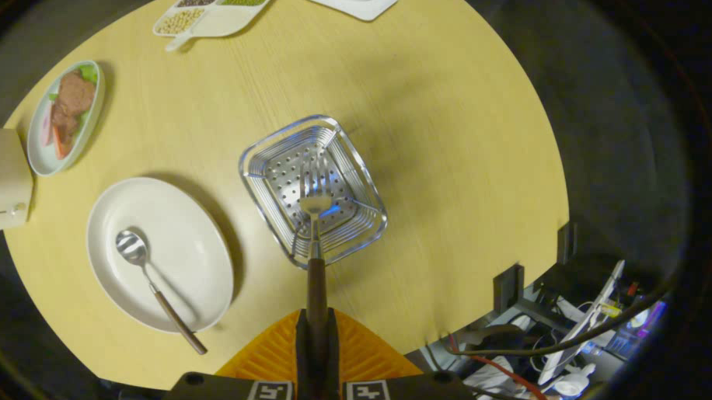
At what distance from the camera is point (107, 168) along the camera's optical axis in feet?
0.700

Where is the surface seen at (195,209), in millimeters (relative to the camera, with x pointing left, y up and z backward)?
(166, -9, -228)

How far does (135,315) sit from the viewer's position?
199 mm

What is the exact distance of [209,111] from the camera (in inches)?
9.54

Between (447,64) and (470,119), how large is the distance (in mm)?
97

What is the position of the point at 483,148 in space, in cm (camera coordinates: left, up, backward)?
(-17.0, 7.9, -30.4)

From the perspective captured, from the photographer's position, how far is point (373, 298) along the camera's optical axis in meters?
0.280

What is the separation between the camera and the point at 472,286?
0.309 m

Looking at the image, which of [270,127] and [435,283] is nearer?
[270,127]

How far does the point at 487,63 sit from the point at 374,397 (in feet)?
1.508

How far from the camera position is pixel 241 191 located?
0.252 m

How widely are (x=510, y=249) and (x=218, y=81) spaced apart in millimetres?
468

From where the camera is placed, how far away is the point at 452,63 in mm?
298

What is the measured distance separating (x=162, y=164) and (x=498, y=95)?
0.469 metres

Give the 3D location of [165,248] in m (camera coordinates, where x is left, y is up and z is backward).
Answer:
(0.217, -0.063, -0.229)

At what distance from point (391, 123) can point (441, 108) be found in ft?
0.252

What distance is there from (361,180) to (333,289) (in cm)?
14.2

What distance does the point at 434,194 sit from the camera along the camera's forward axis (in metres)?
0.291

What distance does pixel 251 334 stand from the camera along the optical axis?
25.4 cm

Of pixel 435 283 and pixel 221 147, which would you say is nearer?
pixel 221 147
